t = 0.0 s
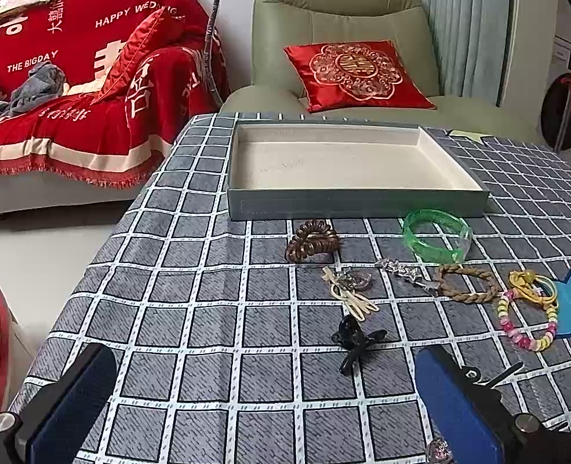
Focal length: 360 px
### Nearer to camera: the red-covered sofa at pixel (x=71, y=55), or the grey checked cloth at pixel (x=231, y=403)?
the grey checked cloth

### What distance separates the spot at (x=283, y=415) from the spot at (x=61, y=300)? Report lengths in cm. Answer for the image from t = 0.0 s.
104cm

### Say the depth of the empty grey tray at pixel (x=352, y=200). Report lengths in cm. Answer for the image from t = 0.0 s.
35cm

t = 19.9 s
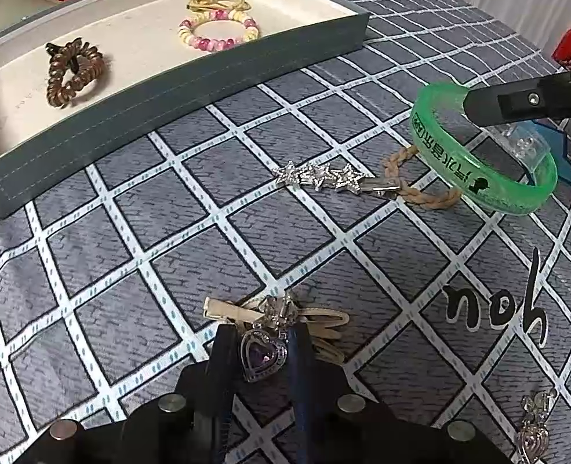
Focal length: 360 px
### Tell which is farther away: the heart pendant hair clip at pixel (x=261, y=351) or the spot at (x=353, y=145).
the spot at (x=353, y=145)

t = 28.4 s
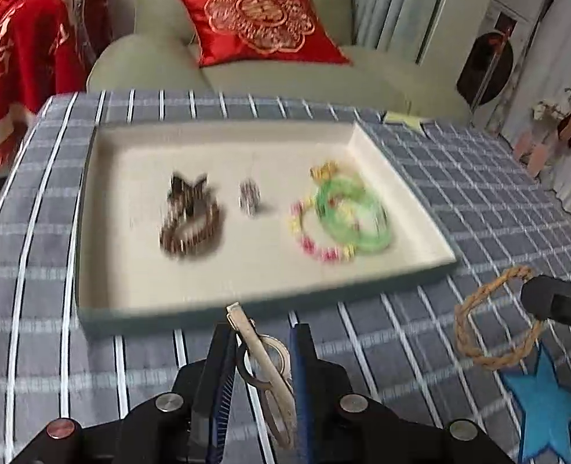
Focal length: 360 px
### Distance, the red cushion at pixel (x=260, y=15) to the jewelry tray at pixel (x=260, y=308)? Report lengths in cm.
88cm

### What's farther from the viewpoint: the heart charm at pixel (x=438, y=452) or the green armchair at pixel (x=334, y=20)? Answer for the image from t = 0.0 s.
the green armchair

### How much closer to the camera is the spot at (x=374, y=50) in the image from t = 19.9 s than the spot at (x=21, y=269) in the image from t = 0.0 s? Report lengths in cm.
77cm

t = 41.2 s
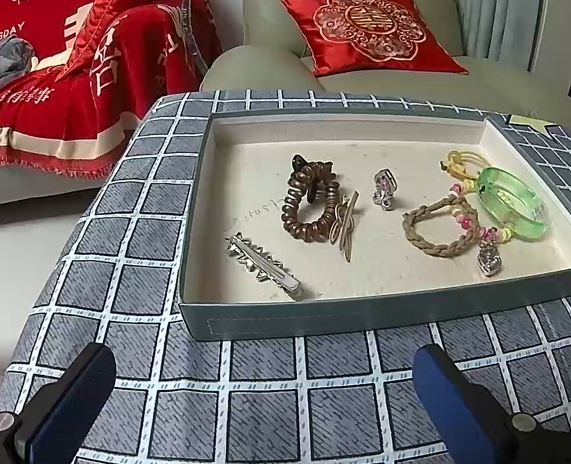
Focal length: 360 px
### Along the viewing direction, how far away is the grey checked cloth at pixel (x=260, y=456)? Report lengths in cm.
14cm

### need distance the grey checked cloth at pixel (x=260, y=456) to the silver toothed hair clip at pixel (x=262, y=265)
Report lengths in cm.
11cm

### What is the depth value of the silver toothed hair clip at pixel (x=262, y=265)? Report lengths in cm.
22cm

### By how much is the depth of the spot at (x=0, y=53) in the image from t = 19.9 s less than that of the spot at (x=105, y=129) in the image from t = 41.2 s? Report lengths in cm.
54cm

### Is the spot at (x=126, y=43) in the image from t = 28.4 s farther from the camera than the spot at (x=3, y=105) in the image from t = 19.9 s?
yes

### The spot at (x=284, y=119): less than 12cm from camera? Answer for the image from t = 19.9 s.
no

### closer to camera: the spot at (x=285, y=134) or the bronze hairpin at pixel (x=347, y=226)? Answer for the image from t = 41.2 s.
the bronze hairpin at pixel (x=347, y=226)

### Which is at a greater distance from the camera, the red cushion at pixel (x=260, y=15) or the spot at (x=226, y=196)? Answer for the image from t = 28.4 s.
the red cushion at pixel (x=260, y=15)

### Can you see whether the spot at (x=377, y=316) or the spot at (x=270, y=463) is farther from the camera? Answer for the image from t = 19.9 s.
the spot at (x=377, y=316)

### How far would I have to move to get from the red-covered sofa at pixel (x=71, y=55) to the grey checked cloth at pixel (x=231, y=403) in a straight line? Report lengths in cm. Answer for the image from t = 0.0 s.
172cm

